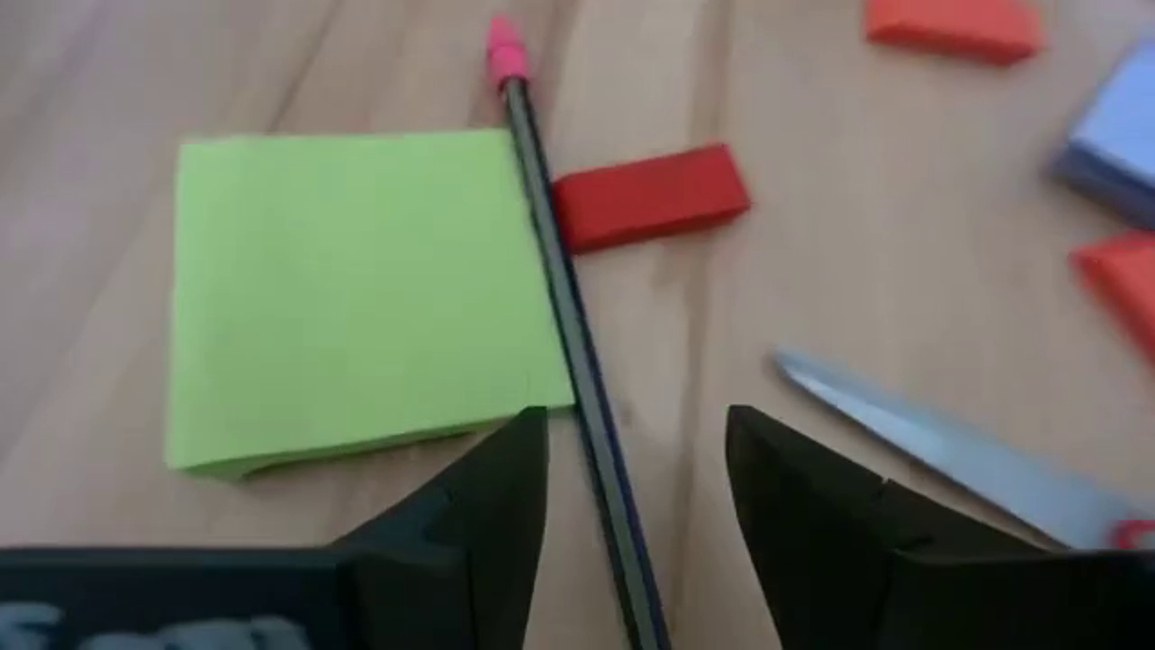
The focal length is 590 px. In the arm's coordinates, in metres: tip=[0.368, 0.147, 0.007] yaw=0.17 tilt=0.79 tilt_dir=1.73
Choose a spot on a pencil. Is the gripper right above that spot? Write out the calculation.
Pencil: at (576, 352)
Going straight down, the gripper lands at: (628, 448)
Offset right in the picture ≈ -0.011 m
Offset up in the picture ≈ 0.020 m
Picture right, in the arm's axes = (cos(yaw), sin(yaw)) = (cos(0.17), sin(0.17)) = (0.986, 0.169)
Picture up, in the arm's axes = (-sin(yaw), cos(yaw)) = (-0.169, 0.986)
Move = offset right × picture right + offset up × picture up = -0.011 × (0.986, 0.169) + 0.020 × (-0.169, 0.986) = (-0.014, 0.018) m
New position = tip + move = (0.368, 0.147) + (-0.014, 0.018) = (0.354, 0.165) m
Distance to move = √((-0.014)² + 0.018²) = 0.023 m
Lined up (within 0.02 m)? 0.023 ≥ 0.02, so no
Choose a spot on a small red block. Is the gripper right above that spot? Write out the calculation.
Small red block: at (652, 195)
Going straight down, the gripper lands at: (628, 448)
Offset right in the picture ≈ 0.008 m
Offset up in the picture ≈ 0.062 m
Picture right, in the arm's axes = (cos(yaw), sin(yaw)) = (cos(0.17), sin(0.17)) = (0.986, 0.169)
Picture up, in the arm's axes = (-sin(yaw), cos(yaw)) = (-0.169, 0.986)
Move = offset right × picture right + offset up × picture up = 0.008 × (0.986, 0.169) + 0.062 × (-0.169, 0.986) = (-0.003, 0.062) m
New position = tip + move = (0.368, 0.147) + (-0.003, 0.062) = (0.365, 0.209) m
Distance to move = √((-0.003)² + 0.062²) = 0.062 m
Lined up (within 0.02 m)? 0.062 ≥ 0.02, so no
